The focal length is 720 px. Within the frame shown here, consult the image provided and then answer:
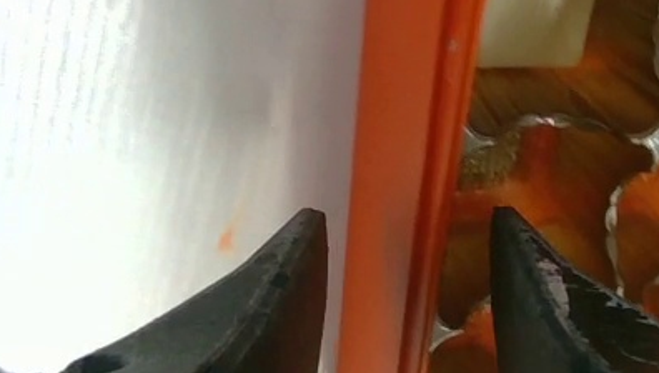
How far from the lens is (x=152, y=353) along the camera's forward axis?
8.0 cm

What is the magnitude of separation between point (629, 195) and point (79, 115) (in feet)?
0.442

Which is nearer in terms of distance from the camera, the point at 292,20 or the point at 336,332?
the point at 292,20

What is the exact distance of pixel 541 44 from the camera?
0.153 m

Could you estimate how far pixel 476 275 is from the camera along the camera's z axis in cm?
16.3

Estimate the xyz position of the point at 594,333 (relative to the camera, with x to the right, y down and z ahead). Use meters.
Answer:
(0.030, 0.017, 0.081)

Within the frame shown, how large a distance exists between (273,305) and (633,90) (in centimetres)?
10.8

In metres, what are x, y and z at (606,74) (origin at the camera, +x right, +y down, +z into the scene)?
(0.064, -0.026, 0.160)

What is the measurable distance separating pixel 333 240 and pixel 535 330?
105mm

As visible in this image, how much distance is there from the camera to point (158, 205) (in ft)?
0.577

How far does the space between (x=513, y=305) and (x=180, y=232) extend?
0.097m

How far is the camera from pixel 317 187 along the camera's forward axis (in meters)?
0.182

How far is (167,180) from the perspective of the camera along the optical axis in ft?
0.568

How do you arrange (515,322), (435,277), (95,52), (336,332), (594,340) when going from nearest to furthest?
(594,340) → (515,322) → (435,277) → (95,52) → (336,332)

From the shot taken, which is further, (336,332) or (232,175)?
(336,332)

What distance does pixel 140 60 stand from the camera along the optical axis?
0.158 metres

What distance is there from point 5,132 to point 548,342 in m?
0.126

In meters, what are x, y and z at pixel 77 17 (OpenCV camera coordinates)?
(-0.051, -0.035, 0.151)

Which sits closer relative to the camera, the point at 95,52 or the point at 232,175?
the point at 95,52

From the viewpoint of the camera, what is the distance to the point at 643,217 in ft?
0.603

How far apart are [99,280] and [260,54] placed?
0.225 feet

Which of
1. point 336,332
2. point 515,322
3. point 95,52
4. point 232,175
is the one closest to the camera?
point 515,322

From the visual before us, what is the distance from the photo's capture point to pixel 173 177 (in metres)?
0.173
